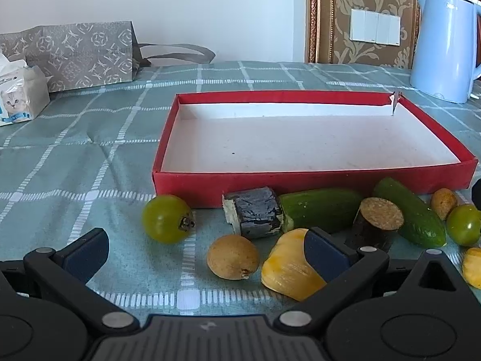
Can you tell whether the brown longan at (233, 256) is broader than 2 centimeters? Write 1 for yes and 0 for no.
1

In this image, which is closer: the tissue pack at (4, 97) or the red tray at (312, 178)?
red tray

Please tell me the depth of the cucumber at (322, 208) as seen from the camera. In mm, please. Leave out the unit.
190

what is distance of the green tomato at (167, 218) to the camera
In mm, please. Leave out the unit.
193

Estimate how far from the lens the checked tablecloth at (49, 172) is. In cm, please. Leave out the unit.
29.2

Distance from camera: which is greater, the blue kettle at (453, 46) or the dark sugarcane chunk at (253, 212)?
blue kettle

